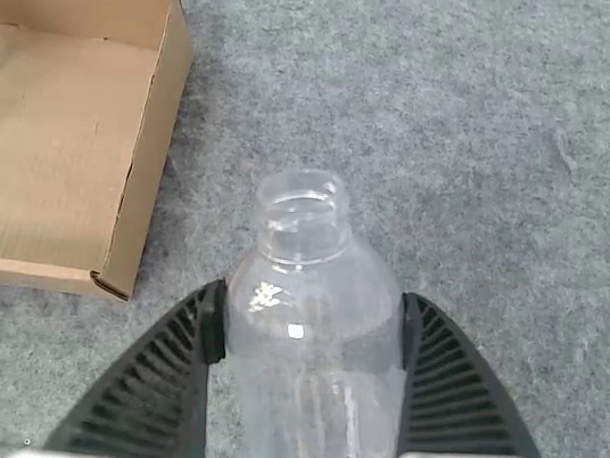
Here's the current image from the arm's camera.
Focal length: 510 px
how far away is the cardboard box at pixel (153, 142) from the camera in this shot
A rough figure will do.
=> 26 cm
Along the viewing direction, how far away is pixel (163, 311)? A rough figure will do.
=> 26 cm
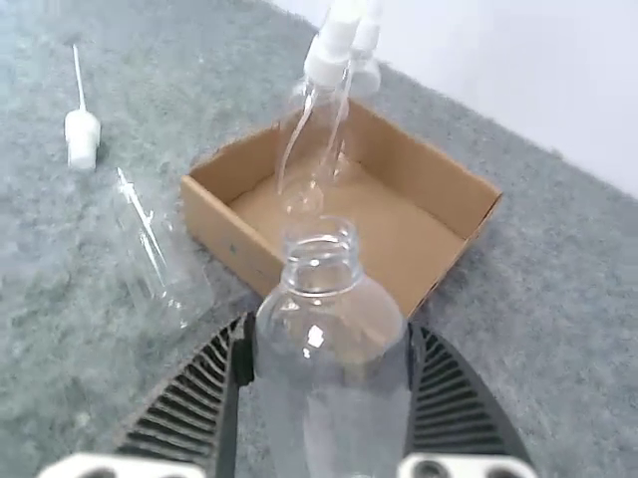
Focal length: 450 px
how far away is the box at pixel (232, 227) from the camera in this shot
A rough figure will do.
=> 26 cm
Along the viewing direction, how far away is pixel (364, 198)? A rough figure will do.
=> 36 cm
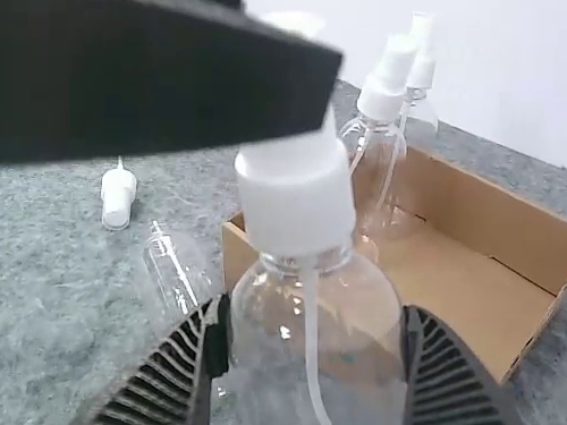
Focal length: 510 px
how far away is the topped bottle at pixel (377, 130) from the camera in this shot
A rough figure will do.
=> 27 cm
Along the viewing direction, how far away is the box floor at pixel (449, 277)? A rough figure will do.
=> 33 cm
